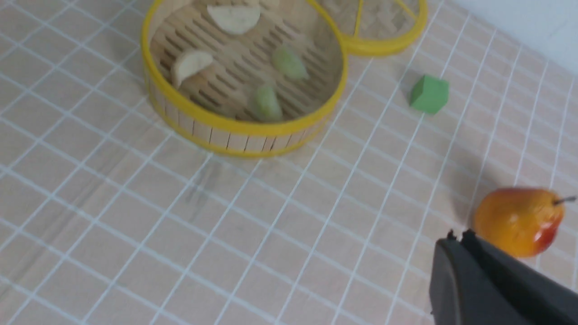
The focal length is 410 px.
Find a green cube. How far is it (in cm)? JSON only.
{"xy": [430, 91], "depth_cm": 51.7}
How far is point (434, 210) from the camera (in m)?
0.472
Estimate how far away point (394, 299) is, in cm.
41.1
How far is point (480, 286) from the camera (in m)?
0.081
